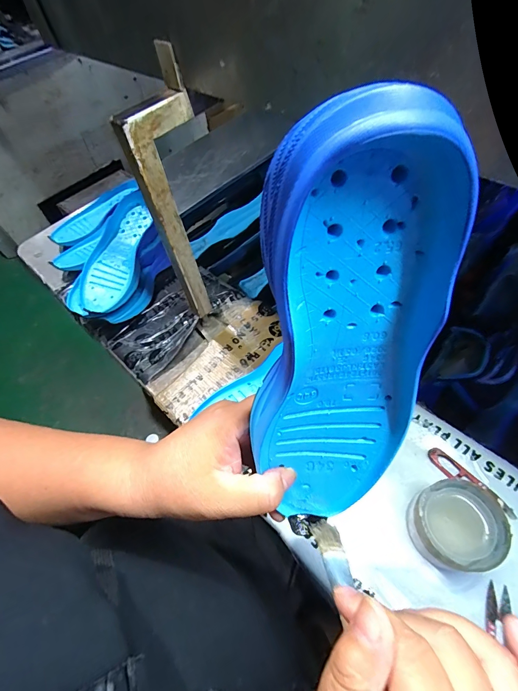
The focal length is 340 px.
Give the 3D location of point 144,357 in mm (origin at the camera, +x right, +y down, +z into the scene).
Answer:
(-191, 19, 562)

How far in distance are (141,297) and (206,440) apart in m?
0.455

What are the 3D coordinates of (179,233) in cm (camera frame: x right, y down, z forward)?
(-9.8, -13.9, 42.0)

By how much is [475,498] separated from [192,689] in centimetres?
31.3

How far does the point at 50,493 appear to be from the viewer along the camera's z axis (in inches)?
9.34

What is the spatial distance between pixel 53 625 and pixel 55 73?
1685 mm

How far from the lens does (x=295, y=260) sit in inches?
5.41

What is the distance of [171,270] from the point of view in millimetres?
675

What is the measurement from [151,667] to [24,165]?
1735 millimetres

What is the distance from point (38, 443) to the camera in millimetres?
261

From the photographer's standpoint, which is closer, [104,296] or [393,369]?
[393,369]

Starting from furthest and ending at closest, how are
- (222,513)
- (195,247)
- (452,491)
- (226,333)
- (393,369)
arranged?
1. (195,247)
2. (226,333)
3. (452,491)
4. (222,513)
5. (393,369)

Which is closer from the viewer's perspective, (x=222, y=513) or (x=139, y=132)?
(x=222, y=513)

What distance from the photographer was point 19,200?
4.684 feet

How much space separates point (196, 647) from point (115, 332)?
18.89 inches

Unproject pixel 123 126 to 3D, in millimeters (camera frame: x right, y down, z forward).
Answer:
(-124, -200, 309)

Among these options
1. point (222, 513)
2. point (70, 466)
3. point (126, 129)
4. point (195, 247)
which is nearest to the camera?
point (222, 513)

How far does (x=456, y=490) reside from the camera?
1.185ft

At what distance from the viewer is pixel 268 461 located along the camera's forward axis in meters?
0.222

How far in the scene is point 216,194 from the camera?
2.709 ft

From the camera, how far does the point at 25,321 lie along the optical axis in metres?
1.702

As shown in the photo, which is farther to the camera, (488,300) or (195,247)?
(195,247)

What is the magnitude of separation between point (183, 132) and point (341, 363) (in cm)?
100.2
